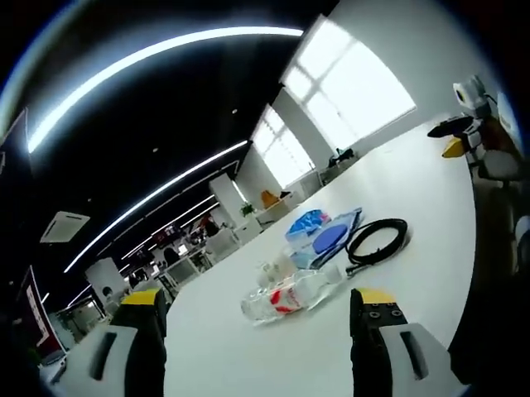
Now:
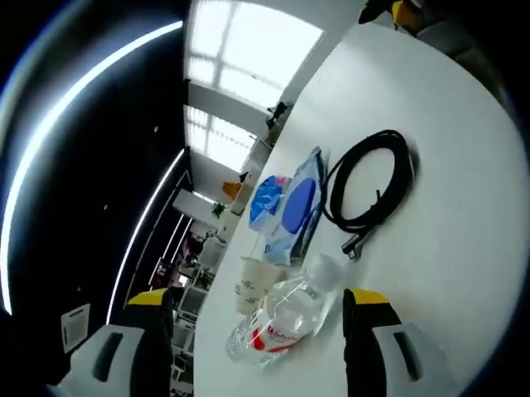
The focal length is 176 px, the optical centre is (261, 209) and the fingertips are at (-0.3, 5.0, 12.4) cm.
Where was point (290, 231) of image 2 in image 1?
[316, 251]
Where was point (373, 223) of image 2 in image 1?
[367, 263]
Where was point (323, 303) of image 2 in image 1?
[320, 292]
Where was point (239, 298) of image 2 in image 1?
[263, 274]
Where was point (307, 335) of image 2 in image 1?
[304, 308]
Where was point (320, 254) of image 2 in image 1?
[334, 265]
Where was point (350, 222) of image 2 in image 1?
[356, 257]
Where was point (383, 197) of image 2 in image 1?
[379, 251]
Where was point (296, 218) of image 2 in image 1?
[324, 245]
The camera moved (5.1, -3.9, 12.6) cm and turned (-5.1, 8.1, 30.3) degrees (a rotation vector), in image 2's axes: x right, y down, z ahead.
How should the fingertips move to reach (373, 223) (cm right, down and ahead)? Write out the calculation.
Same point in image 1: (367, 263)
Lens distortion: too large to triangulate
Estimated depth: about 13.6 cm
Right of the camera: about 10.3 cm
Down from the camera: about 1.3 cm
From the fingertips = (right, down, depth) - fingertips = (10.3, 1.3, 13.6) - (-0.3, 5.0, 12.4) = (10.6, -3.7, 1.2) cm
Between the fingers? no
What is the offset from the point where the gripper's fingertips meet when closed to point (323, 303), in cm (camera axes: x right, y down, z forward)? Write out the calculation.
Same point in image 1: (320, 292)
Lens distortion: too large to triangulate
Estimated depth: about 14.9 cm
Right of the camera: about 6.2 cm
Down from the camera: about 9.5 cm
From the fingertips = (right, down, depth) - fingertips = (6.2, 9.5, 14.9) - (-0.3, 5.0, 12.4) = (6.5, 4.5, 2.5) cm
Between the fingers? no
